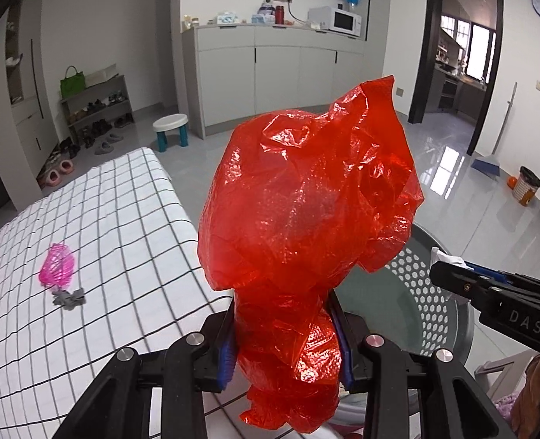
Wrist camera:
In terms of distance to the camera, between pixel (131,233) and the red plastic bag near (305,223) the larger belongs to pixel (131,233).
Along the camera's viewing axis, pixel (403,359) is 5.7 centimeters out.
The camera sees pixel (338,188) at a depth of 6.1 centimeters.
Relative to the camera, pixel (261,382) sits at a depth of 7.8 centimeters.
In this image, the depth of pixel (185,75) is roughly 148.7 centimeters.
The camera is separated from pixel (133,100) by 227.8 centimeters.
